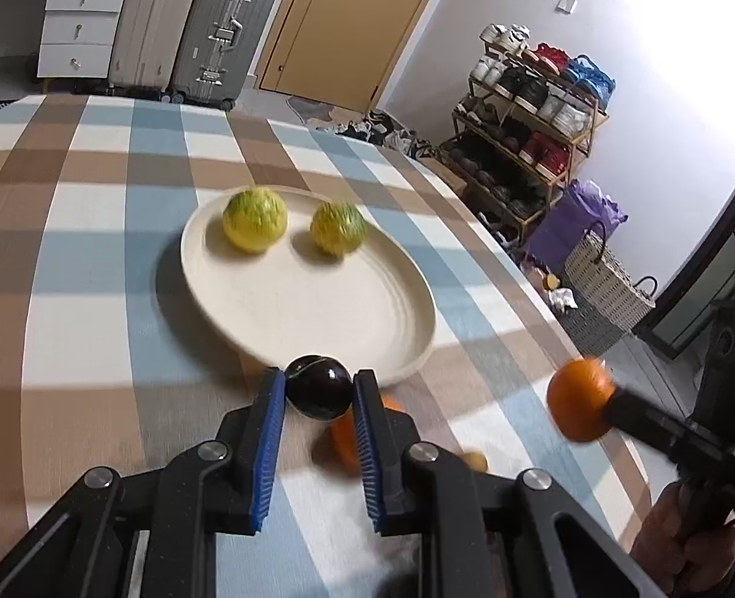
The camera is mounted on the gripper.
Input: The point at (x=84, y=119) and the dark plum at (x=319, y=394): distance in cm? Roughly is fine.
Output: The point at (x=84, y=119) and the dark plum at (x=319, y=394) are 45 centimeters apart.
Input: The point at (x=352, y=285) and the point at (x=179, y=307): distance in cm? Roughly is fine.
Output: The point at (x=352, y=285) and the point at (x=179, y=307) are 15 centimeters apart.
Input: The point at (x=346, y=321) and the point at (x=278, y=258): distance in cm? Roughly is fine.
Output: The point at (x=346, y=321) and the point at (x=278, y=258) are 8 centimeters apart.
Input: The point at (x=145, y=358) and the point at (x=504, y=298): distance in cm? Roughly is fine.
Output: The point at (x=145, y=358) and the point at (x=504, y=298) are 43 centimeters apart.
